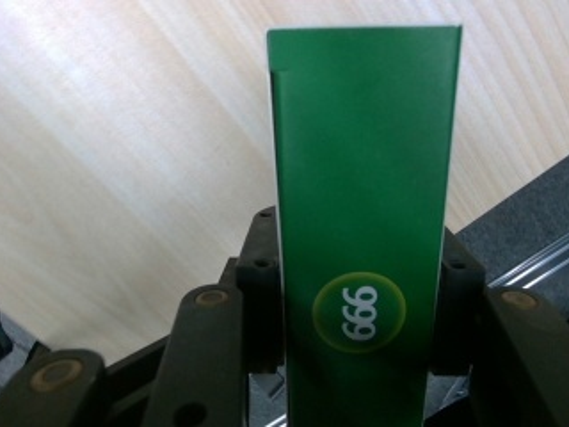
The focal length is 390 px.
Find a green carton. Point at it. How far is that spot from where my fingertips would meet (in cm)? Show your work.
Where the fingertips would meet: pixel (339, 242), depth ≈ 11.2 cm
Green carton: pixel (363, 178), depth ≈ 6.6 cm
Ahead = object depth − fingertip depth = 6.6 − 11.2 = -4.6 cm
Right of the fingertips ≈ 0.0 cm
Down from the fingertips ≈ -1.4 cm
Straight-line distance = √(ahead² + right² + down²) = √((-4.6)² + 0.0² + (-1.4)²) = 4.8 cm
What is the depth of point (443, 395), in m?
1.154
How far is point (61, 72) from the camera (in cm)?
19.5
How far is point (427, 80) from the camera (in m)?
0.060
